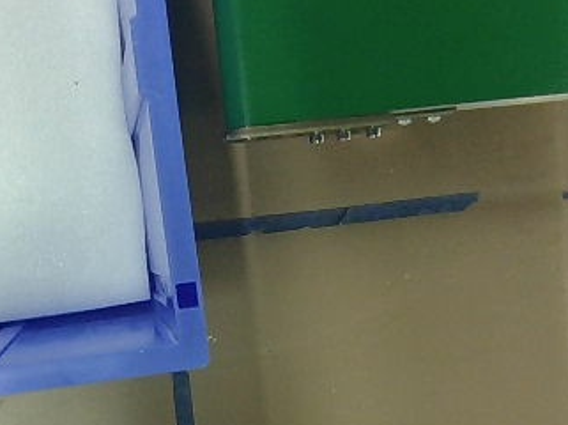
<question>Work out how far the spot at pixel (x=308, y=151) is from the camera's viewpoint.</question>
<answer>around 475 mm</answer>
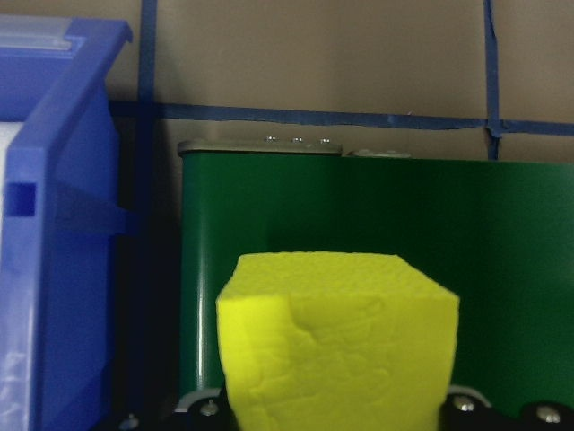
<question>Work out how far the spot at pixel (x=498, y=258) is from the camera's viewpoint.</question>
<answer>around 216 mm</answer>
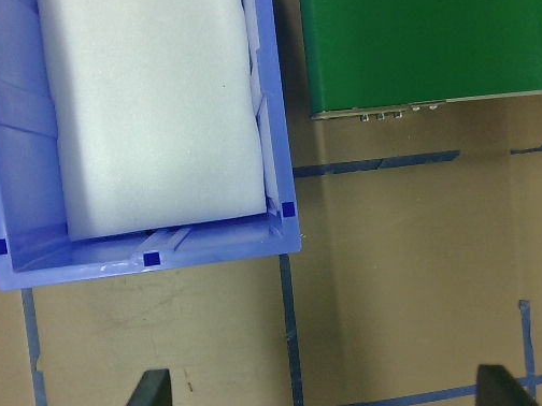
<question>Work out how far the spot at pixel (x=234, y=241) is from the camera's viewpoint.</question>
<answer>around 353 mm</answer>
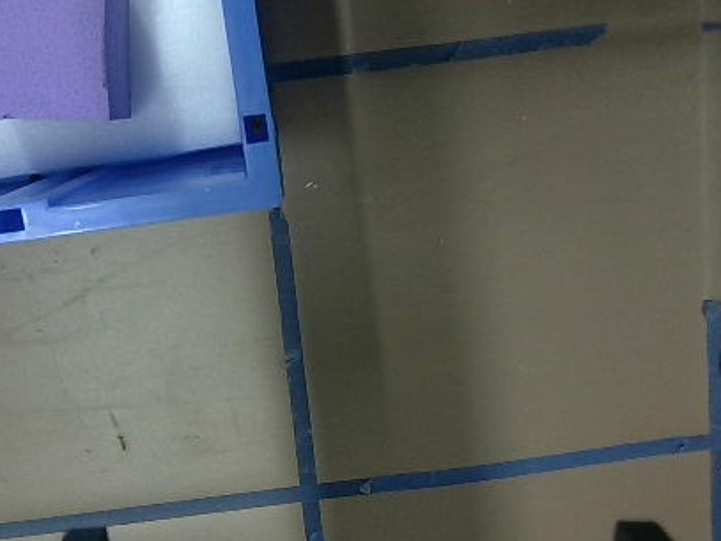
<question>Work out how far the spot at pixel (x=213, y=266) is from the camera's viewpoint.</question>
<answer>around 446 mm</answer>
